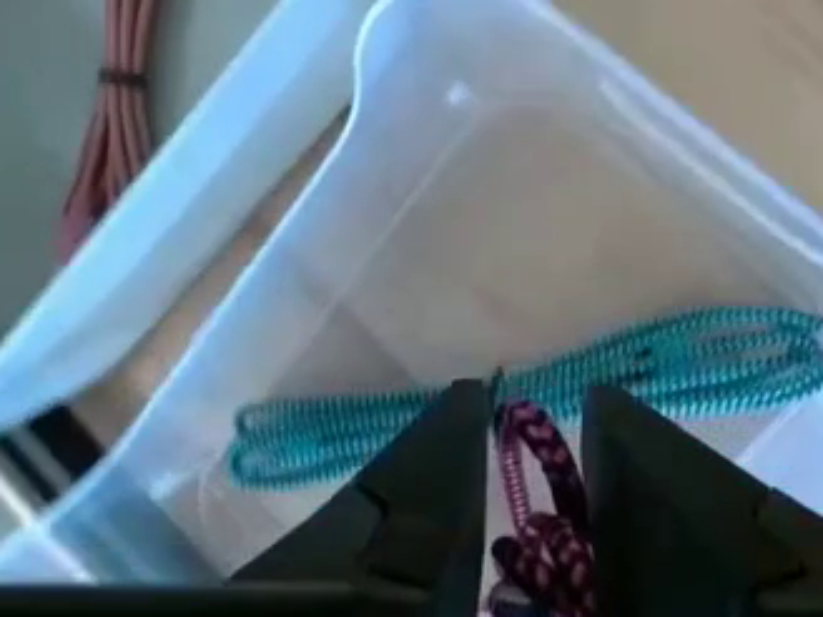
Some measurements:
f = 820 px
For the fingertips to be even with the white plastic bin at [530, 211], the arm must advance 122 millimeters.
